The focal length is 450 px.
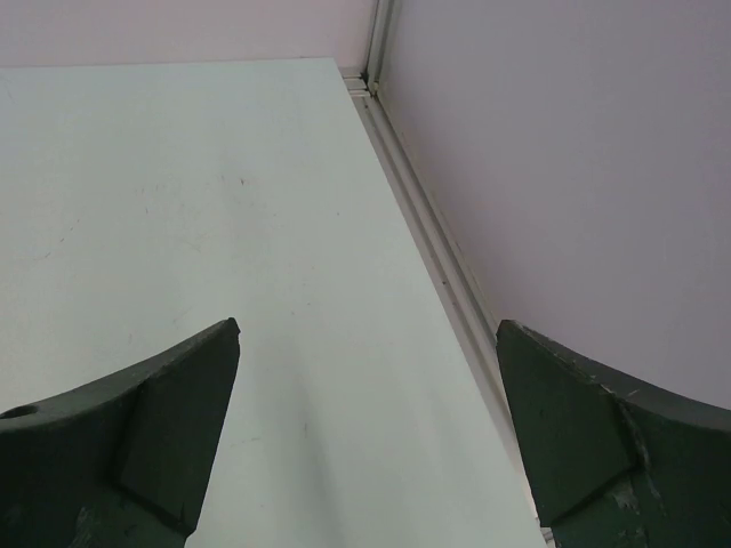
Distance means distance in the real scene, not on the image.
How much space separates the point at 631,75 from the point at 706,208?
10.9 cm

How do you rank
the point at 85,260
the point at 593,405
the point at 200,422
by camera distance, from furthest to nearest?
the point at 85,260 → the point at 200,422 → the point at 593,405

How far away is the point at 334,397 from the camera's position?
0.398 meters

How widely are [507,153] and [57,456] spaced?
1.553ft

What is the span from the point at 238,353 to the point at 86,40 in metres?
0.592

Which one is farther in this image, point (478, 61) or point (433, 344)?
point (478, 61)

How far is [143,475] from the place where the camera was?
87 millimetres

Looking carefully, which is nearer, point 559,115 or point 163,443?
point 163,443

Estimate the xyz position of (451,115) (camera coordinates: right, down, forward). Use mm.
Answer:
(99, -198, 547)

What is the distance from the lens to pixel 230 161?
52.2cm

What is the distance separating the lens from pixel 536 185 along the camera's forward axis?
438 millimetres

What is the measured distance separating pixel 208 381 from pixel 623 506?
0.326ft

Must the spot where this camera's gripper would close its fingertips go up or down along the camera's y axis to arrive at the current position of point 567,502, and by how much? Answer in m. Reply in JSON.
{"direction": "down", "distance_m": 0.033}

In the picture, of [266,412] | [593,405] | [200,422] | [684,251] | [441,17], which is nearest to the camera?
[593,405]

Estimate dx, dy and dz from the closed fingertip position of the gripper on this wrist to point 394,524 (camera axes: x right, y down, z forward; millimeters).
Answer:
(20, 181, 204)

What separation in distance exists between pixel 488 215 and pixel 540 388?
16.94 inches

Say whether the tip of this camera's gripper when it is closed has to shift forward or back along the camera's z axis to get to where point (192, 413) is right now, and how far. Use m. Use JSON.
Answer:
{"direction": "back", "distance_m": 0.039}

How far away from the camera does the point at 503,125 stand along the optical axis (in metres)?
0.465

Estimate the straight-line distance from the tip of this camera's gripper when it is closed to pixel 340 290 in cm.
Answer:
31.0

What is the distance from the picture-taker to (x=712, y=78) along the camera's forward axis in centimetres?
27.5

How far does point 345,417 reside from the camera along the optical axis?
1.284ft

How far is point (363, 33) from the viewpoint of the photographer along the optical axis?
26.21 inches

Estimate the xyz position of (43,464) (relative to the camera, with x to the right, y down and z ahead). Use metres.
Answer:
(-0.045, 0.026, 0.061)

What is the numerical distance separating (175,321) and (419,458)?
0.824 feet

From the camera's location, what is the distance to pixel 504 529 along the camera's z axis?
1.197ft

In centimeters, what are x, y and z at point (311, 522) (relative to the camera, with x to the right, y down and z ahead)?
(-4.6, 19.0, 34.3)

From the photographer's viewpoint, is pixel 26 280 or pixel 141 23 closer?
pixel 26 280
